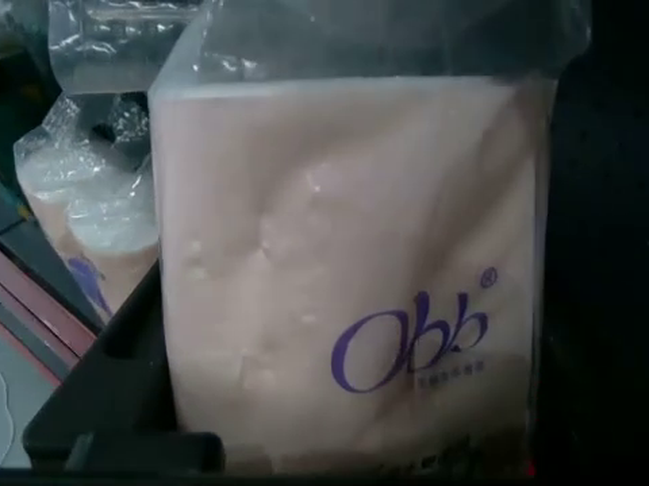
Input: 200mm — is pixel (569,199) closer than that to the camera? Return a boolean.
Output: false
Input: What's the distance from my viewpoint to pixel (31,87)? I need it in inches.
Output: Pixel (31,87) sits about 19.2in away.
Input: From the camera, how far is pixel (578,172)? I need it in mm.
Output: Its depth is about 377mm.
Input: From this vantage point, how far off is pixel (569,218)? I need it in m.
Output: Roughly 0.400m from the viewpoint.
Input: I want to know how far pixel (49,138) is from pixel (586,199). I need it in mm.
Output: Approximately 435mm.
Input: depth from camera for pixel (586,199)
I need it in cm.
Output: Close to 38.3cm.
